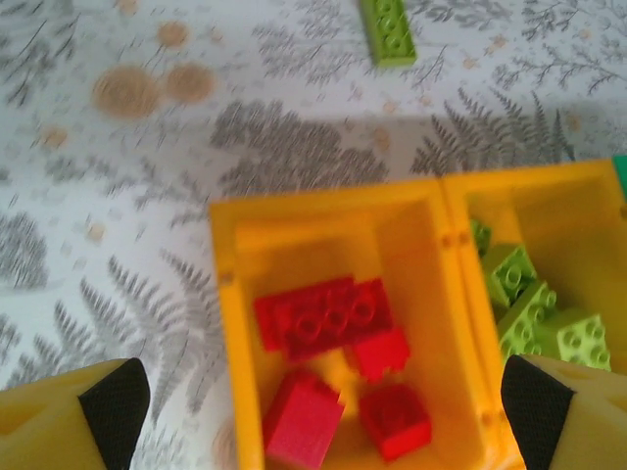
Operator: If the photo is cropped starting at the lower edge, would the red lego near x=395, y=420 be removed before the lime green lego near x=386, y=22?
A) no
B) yes
Robot: B
Operator: Would pushing the lime green studded brick near x=571, y=337 to the left, as seen from the camera, move it toward the lime green lego near x=386, y=22?
A) no
B) yes
Robot: B
Operator: After spinning the image a full circle, would the lime green studded brick near x=571, y=337 lie right or left of centre?
A) left
B) right
Robot: B
Operator: Sweeping a ruler's edge bottom-to-top across the picture, which object does it meet first, the red lego near x=395, y=420 or the lime green lego near x=386, y=22?
A) the lime green lego
B) the red lego
Robot: B
